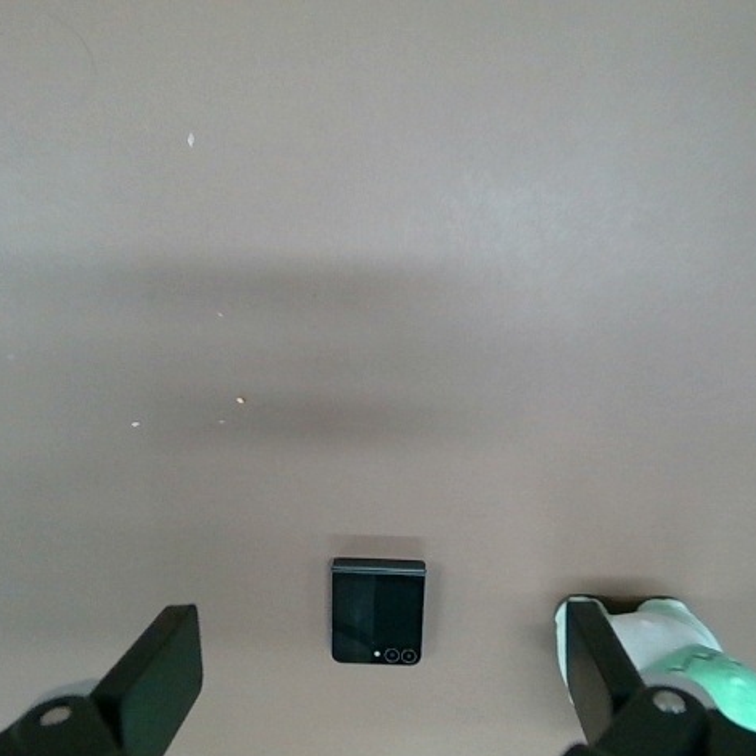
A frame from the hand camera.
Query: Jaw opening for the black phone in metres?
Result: 0.070
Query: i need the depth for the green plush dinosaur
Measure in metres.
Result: 0.365
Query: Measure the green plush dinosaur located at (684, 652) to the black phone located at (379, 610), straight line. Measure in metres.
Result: 0.219
